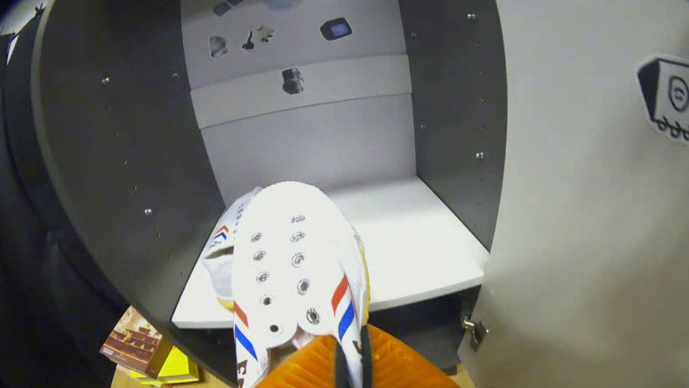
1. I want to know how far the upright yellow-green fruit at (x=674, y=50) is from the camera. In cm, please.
I don't see an upright yellow-green fruit.
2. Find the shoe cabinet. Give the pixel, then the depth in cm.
(x=304, y=108), 43.3 centimetres
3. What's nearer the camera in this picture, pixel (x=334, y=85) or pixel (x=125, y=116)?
It's pixel (x=125, y=116).
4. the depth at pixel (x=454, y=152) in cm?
I'd estimate 33.5 centimetres.
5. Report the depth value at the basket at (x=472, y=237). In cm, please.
The camera can't see the basket from here.
